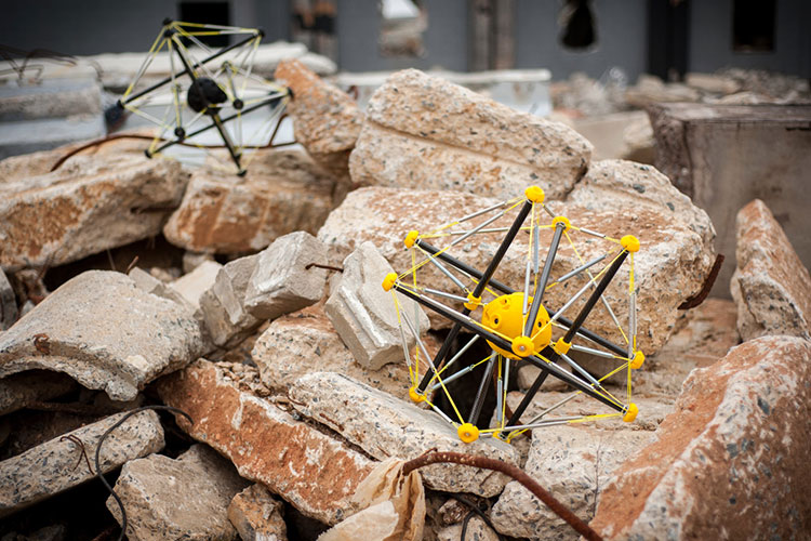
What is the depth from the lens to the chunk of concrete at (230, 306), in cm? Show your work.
Opposite edges: (229, 262), (230, 346)
Actual size across the line of sight ≈ 34.5 cm
Apparent size = sqrt((230 - 229)^2 + (346 - 262)^2) = 84 px
Focal length ≈ 710 px
Depth = focal length * actual size / apparent size = 710 * 34.5 / 84 = 291.6 cm
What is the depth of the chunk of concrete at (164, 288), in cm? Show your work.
Opposite edges: (129, 271), (195, 309)
Actual size across the line of sight ≈ 33.5 cm
Apparent size = sqrt((195 - 129)^2 + (309 - 271)^2) = 76 px
Depth = focal length * actual size / apparent size = 710 * 33.5 / 76 = 313.0 cm
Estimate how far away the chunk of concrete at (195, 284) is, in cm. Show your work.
Opposite edges: (216, 261), (190, 304)
Actual size across the line of sight ≈ 24.6 cm
Apparent size = sqrt((216 - 190)^2 + (304 - 261)^2) = 50 px
Depth = focal length * actual size / apparent size = 710 * 24.6 / 50 = 349.3 cm
